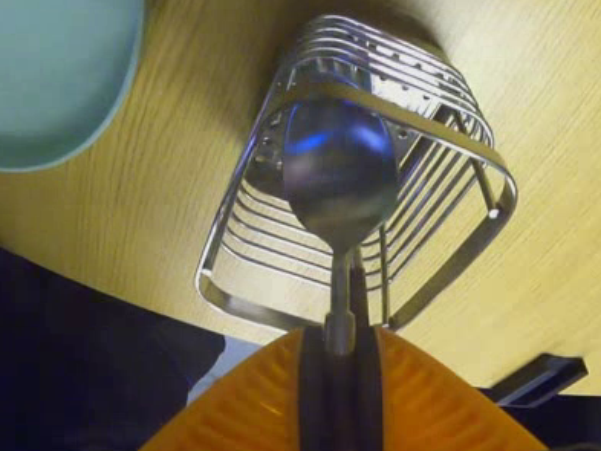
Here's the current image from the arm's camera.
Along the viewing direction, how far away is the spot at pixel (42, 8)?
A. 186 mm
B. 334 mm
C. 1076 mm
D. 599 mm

A

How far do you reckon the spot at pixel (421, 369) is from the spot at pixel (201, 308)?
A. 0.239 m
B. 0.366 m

A

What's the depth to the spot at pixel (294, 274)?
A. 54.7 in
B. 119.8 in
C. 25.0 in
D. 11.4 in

D

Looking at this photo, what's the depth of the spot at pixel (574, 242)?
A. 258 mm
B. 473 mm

A

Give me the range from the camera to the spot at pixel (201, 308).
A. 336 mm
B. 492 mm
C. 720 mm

A

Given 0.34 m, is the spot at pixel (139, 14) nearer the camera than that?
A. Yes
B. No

A

